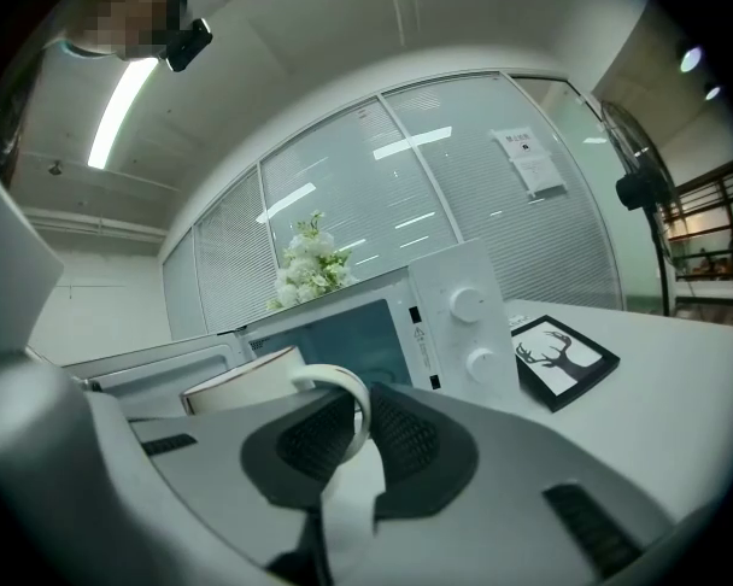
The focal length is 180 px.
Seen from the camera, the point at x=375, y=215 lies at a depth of 37.9 inches.
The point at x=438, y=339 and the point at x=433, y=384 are 3.1 inches apart.
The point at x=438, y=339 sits 8.4 inches from the camera.
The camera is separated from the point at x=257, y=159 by 46.9 inches.
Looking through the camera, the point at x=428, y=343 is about 9.3 inches away.
